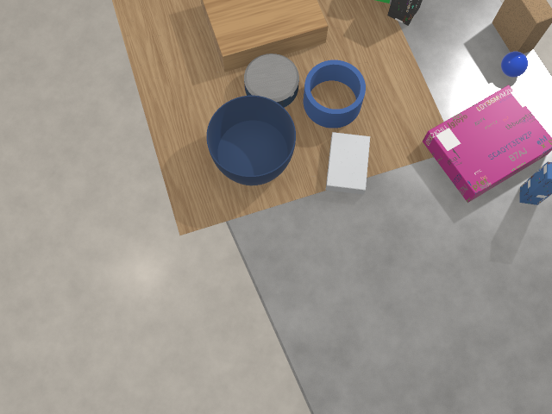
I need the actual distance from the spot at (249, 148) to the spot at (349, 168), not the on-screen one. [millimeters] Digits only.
154

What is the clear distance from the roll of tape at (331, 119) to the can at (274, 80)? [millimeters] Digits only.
10

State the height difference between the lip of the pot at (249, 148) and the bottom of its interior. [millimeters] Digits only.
59

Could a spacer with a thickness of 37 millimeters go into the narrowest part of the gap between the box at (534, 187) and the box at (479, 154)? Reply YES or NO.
NO.

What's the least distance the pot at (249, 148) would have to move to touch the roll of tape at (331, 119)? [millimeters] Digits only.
43

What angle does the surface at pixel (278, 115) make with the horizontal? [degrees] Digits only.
83

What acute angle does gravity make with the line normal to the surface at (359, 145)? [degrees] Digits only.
0

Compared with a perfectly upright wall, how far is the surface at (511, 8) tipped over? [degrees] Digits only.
0

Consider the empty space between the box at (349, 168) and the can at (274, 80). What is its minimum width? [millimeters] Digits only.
84

